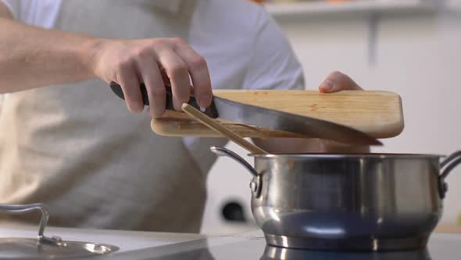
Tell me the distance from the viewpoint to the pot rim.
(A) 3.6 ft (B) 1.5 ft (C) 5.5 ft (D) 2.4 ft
A
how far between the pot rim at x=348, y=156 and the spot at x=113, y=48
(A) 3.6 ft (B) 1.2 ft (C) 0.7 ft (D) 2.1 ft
B
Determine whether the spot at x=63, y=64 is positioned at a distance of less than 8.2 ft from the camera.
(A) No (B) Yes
B
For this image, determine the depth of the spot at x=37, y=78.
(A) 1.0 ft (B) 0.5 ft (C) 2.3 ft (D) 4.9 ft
D
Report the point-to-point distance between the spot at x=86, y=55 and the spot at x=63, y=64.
0.2 ft
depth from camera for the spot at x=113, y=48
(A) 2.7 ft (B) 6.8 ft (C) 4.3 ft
C
